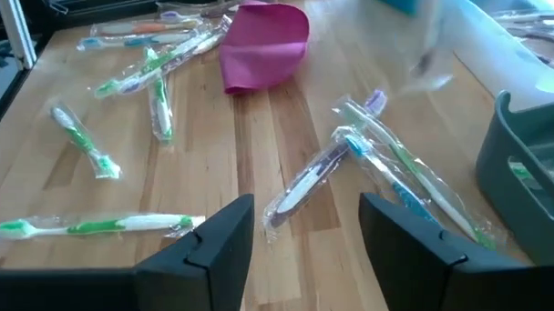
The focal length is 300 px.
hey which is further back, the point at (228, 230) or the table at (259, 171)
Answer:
table at (259, 171)
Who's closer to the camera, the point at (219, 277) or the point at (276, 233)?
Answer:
point at (219, 277)
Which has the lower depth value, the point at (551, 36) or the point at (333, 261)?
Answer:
point at (333, 261)
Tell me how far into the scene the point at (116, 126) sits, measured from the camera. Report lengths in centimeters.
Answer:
36.0
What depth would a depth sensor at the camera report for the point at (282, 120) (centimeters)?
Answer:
33.3
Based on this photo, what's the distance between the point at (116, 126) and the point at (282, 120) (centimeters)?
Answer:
20.2
